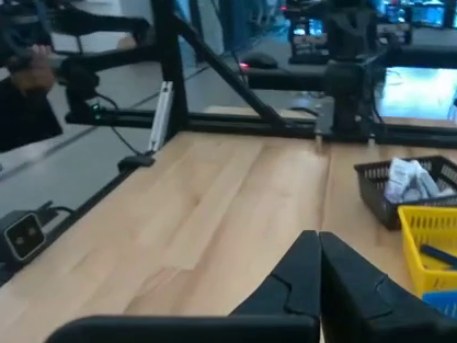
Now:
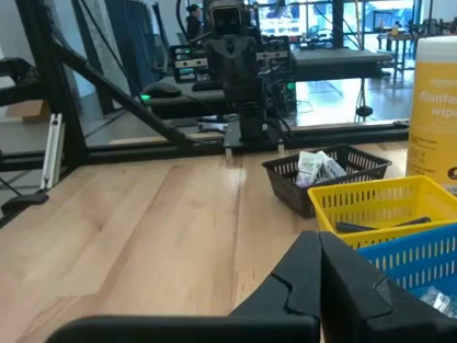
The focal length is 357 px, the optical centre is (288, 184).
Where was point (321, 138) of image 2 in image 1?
[415, 138]
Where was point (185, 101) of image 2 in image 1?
[281, 74]
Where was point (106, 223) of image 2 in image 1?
[203, 198]
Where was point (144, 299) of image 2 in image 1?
[233, 286]
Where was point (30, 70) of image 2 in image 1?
[148, 30]
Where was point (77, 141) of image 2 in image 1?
[181, 107]
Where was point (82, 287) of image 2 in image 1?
[182, 261]
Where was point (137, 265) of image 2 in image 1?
[228, 249]
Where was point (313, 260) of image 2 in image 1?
on the gripper
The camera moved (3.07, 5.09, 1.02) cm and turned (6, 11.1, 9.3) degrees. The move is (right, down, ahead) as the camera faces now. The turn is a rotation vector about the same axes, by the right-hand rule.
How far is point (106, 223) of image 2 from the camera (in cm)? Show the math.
Same point in image 1: (203, 198)
Lens distortion: small
With the camera's turn undone = (203, 198) rotated by (-6, -11.1, -9.3) degrees = (131, 259)
Disparity in y = 259 - 223 = 36 px
Pixels from centre = 259 - 184 = 75 px
Depth = (focal length · move down - pixels from centre · move ahead) / disparity = (357 · 5.09 - 75 · 1.02) / 36 = (1817.13 - 76.5) / 36 = 1740.63 / 36 = 48.4 cm
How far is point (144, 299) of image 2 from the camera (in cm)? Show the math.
Same point in image 1: (233, 286)
Lens distortion: small
With the camera's turn undone = (233, 286) rotated by (-6, -11.1, -9.3) degrees = (178, 348)
Disparity in y = 348 - 299 = 49 px
Pixels from centre = 348 - 184 = 164 px
Depth = (focal length · move down - pixels from centre · move ahead) / disparity = (357 · 5.09 - 164 · 1.02) / 49 = (1817.13 - 167.28) / 49 = 1649.85 / 49 = 33.7 cm
